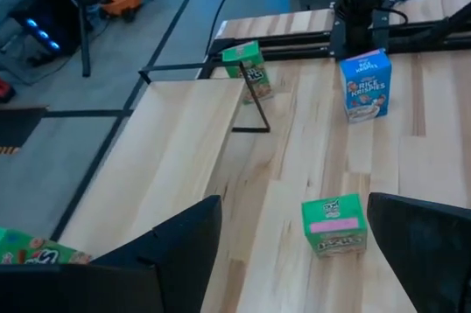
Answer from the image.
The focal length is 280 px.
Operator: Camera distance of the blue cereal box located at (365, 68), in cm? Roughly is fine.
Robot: 45 centimeters
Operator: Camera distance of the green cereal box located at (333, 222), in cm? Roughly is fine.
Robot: 33 centimeters
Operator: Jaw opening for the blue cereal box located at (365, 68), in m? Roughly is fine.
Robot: 0.07 meters
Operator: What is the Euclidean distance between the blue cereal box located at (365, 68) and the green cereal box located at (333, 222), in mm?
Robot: 259 millimeters
